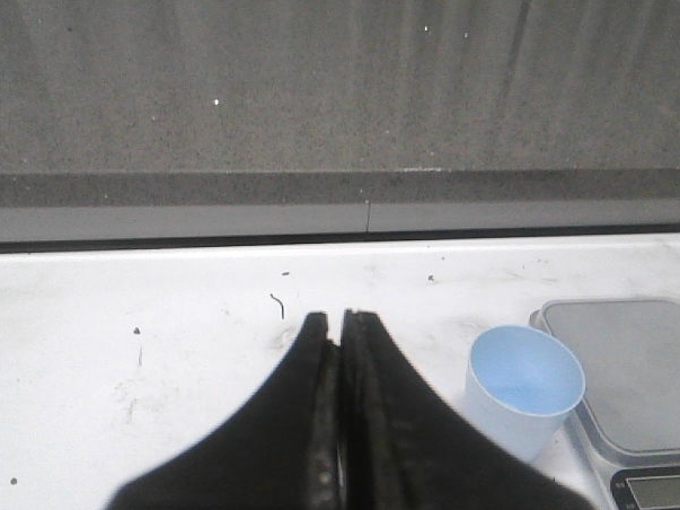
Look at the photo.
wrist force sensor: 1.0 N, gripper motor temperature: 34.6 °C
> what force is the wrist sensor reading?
1.0 N
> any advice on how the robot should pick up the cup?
grip it gently by the sides and keep it upright.
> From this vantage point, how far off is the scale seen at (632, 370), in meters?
0.435 m from the camera.
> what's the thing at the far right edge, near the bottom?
a grey digital scale
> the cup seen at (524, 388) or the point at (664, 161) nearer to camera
The cup seen at (524, 388) is nearer.
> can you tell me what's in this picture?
a dark gripper points out over a scuffed white surface, with a light blue cup and a grey digital scale on the right and a speckled grey panel behind.
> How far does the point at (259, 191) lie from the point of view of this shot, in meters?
Somewhere near 0.542 m.
